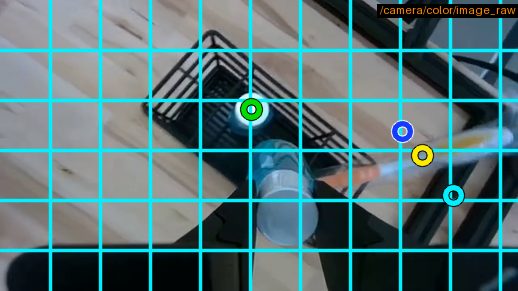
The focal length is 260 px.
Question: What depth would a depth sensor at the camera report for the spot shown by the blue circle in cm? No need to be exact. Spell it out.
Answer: twenty-nine centimetres

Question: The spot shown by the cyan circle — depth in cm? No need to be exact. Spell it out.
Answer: twenty-seven centimetres

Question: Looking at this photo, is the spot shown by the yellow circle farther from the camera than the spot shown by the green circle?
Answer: no

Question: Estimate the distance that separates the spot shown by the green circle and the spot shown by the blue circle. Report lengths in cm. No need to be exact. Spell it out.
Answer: twenty centimetres

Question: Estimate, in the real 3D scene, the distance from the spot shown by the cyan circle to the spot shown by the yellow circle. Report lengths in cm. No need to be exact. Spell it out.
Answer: eighteen centimetres

